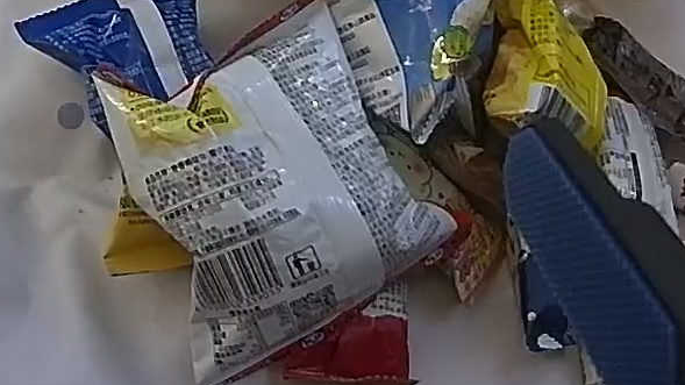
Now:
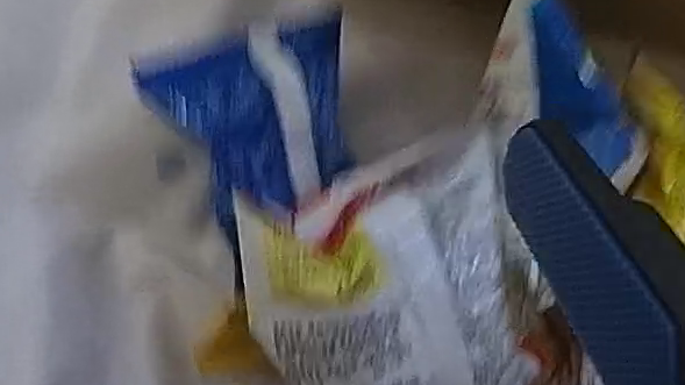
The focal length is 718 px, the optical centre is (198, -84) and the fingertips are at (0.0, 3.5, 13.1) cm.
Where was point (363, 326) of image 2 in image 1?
[224, 159]
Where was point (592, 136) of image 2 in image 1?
out of view
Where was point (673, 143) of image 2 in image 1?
out of view
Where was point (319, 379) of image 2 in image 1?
[193, 218]
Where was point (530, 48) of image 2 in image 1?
out of view
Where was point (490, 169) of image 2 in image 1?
[335, 39]
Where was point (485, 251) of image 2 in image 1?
[342, 95]
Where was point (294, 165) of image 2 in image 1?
[163, 74]
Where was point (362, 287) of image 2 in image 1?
[213, 123]
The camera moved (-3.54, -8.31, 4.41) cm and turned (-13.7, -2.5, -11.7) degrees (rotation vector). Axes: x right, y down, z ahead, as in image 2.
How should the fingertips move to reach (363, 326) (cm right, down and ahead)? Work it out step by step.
In image 1: (224, 159)
Lens distortion: too large to triangulate
Depth by eye ≈ 16.0 cm
Right of the camera ≈ 4.3 cm
Down from the camera ≈ 10.6 cm
From the fingertips = (right, down, depth) − fingertips = (4.3, 10.6, 16.0) − (0.0, 3.5, 13.1) = (4.3, 7.1, 2.9) cm
Would closing now pinch that exact spot? no
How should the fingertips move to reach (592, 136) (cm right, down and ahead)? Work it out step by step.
In image 1: out of view, so can't triangulate
Depth by eye ≈ 19.0 cm
Right of the camera ≈ 12.2 cm
Down from the camera ≈ 6.8 cm
From the fingertips = (right, down, depth) − fingertips = (12.2, 6.8, 19.0) − (0.0, 3.5, 13.1) = (12.2, 3.3, 5.9) cm
Would closing now pinch that exact spot? no
